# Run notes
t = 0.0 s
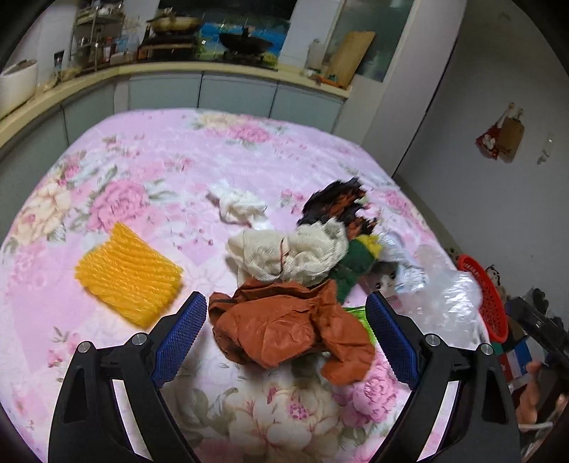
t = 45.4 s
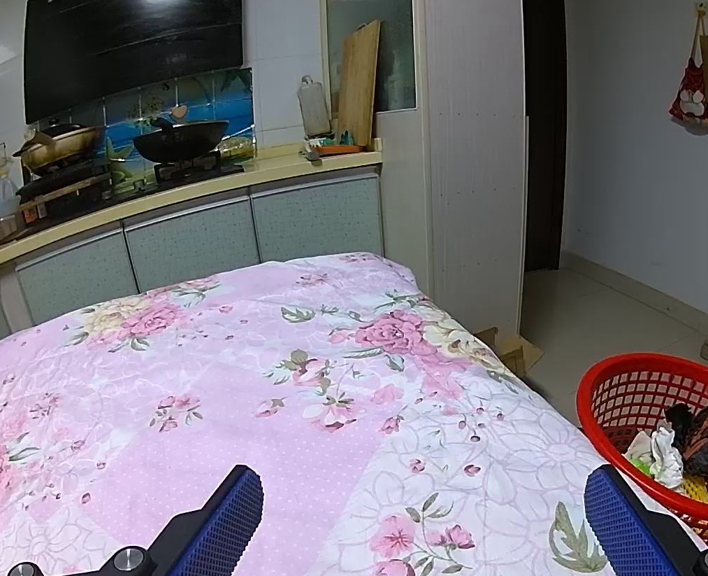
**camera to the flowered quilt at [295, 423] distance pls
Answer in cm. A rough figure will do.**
29 cm

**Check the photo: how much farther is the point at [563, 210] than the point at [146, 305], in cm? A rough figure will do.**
178 cm

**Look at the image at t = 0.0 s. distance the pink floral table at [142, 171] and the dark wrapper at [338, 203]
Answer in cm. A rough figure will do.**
24 cm

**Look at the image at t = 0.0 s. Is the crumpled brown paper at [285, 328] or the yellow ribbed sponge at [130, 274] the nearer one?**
The crumpled brown paper

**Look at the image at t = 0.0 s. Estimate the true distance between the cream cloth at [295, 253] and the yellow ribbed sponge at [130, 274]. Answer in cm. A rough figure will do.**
12 cm

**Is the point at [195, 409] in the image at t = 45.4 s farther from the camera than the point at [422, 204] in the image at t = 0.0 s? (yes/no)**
No

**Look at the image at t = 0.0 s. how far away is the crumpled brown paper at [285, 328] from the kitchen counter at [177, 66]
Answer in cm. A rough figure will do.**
109 cm

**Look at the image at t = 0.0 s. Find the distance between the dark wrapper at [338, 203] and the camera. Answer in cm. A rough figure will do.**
20 cm

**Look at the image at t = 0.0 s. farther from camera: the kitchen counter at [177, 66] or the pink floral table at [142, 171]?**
The kitchen counter

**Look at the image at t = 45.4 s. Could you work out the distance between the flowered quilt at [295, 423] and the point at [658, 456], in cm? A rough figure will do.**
30 cm

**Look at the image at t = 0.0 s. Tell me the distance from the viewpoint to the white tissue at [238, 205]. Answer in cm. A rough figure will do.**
21 cm

